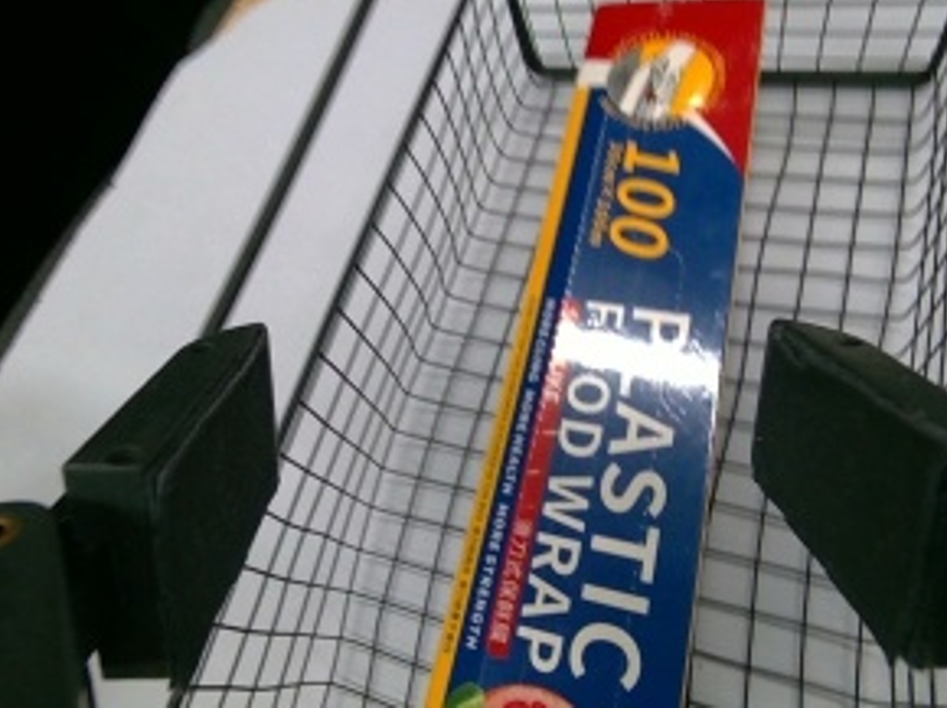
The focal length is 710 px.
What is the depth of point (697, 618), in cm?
19.1
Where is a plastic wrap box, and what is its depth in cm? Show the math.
Position in the image: (615, 415)
Edge pixels: (518, 343), (719, 367)
Apparent size = sqrt((719 - 518)^2 + (367 - 343)^2) = 202 px
Actual size ≈ 4.8 cm
Depth = focal length * actual size / apparent size = 710 * 4.8 / 202 = 16.9 cm
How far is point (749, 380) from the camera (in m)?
0.216
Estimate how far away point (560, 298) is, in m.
0.181
